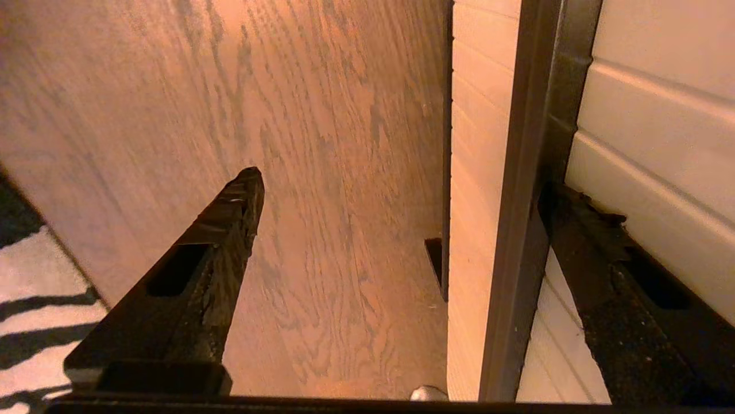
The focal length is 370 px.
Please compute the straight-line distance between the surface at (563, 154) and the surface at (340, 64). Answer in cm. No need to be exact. Looks like 28 cm.
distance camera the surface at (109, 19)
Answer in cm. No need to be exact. 32 cm.
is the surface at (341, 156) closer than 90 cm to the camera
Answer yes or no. Yes
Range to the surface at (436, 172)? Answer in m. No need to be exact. The camera is 0.44 m from the surface at (436, 172).
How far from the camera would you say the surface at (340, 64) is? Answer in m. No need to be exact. 0.36 m from the camera.
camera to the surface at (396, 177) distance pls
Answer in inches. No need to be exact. It's roughly 17 in from the lens.
